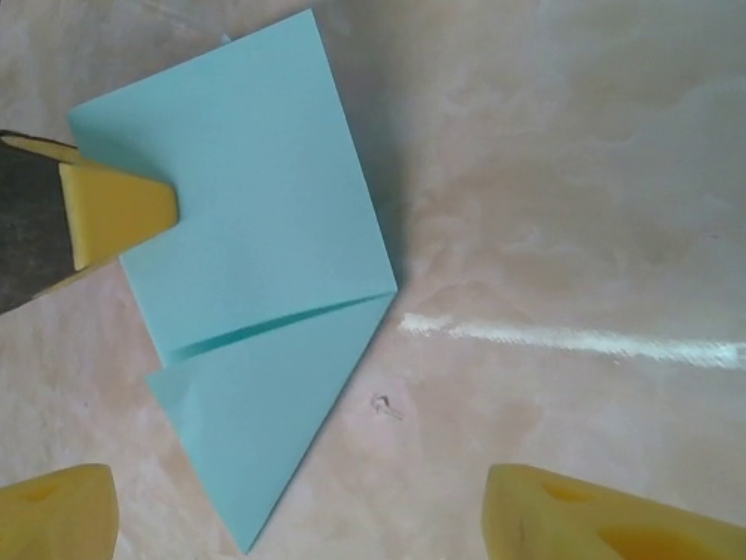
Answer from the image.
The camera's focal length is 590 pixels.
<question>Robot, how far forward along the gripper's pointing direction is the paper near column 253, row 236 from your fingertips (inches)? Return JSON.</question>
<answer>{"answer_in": 4.5}</answer>
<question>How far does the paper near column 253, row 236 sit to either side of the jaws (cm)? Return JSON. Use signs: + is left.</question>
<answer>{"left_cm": 1.5}</answer>
